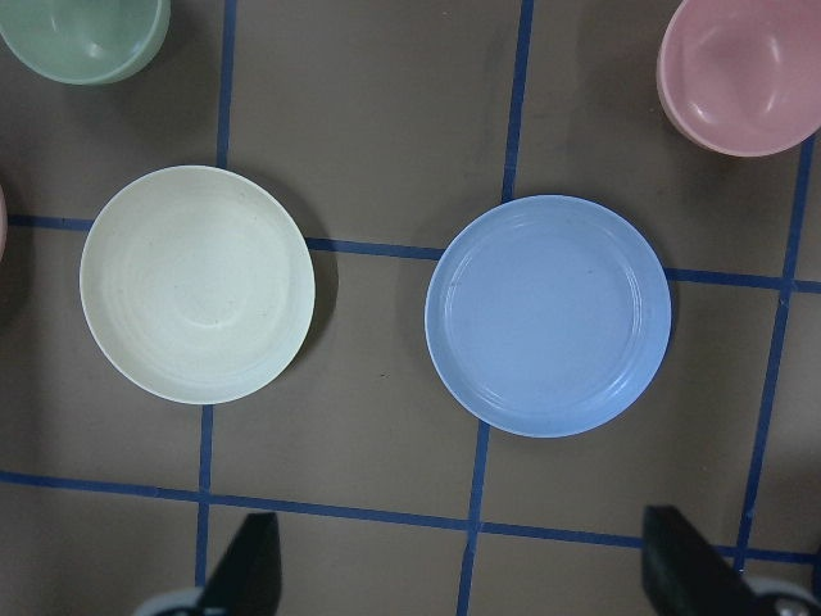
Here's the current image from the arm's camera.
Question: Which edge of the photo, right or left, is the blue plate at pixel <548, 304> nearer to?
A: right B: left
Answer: A: right

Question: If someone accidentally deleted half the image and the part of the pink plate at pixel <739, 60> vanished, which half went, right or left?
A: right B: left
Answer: A: right

